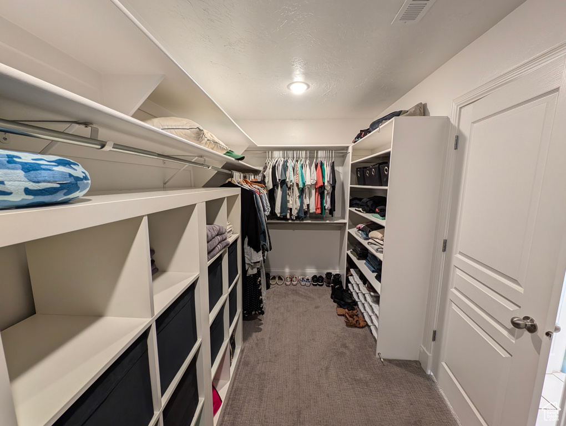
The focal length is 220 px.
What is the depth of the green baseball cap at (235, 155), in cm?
175.4
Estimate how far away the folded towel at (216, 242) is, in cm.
129.7
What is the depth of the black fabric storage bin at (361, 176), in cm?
258.2
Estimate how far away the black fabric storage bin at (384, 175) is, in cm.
190.1
